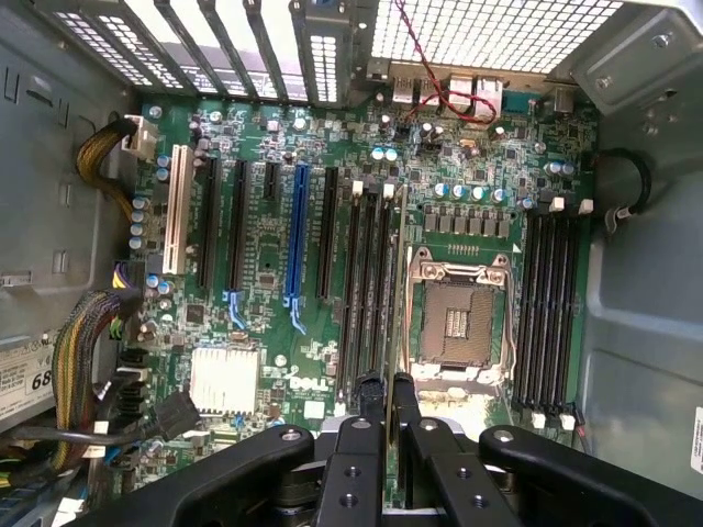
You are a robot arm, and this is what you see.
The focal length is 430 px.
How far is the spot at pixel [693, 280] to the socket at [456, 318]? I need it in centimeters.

~13.5 centimeters

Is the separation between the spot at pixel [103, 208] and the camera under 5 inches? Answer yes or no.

No

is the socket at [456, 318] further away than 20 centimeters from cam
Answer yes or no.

Yes

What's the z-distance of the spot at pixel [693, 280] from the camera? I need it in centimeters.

~21.7 centimeters

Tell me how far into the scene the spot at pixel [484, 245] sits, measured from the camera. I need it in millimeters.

~304 millimeters

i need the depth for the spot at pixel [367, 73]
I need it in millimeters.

~274 millimeters

